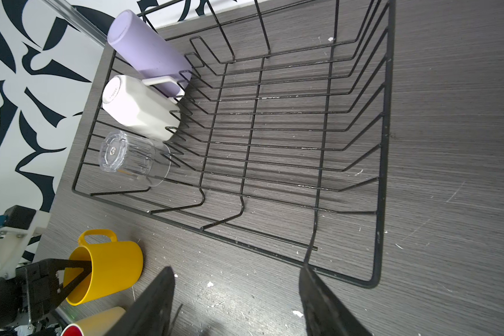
**In cm, what are the coordinates of the lilac tumbler in a camera-aligned frame (x right, y down, z forward) whose origin is the gripper's fingertip point?**
(-16.3, -23.1, 20.1)

**Using the camera axes x right, y down, z forward, what are the x, y, z coordinates of the yellow mug in cm?**
(-21.0, 14.6, 32.5)

